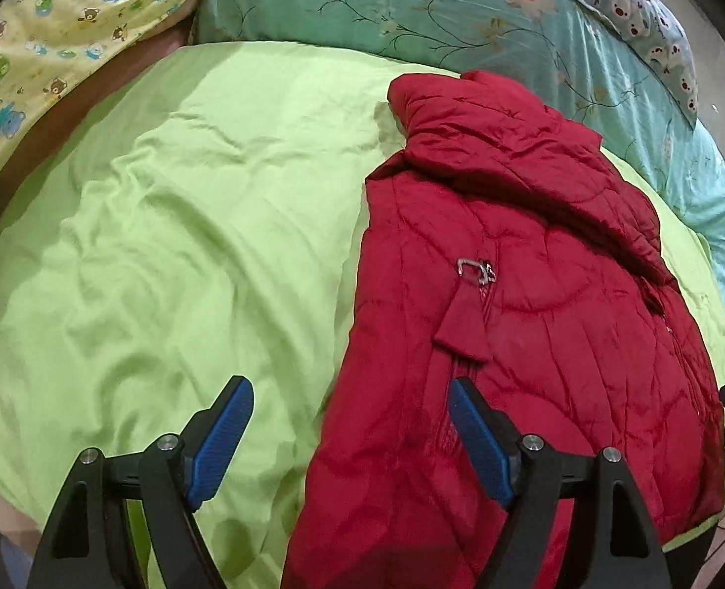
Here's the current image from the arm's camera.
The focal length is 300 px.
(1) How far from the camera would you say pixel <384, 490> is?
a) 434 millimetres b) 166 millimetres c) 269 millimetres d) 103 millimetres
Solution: d
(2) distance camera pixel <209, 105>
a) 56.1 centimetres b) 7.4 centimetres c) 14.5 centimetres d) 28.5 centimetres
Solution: d
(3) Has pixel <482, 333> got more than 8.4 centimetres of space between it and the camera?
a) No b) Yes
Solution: b
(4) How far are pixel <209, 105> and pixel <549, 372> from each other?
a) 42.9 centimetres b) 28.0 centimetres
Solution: a
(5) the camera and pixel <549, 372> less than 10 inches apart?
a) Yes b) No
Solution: a
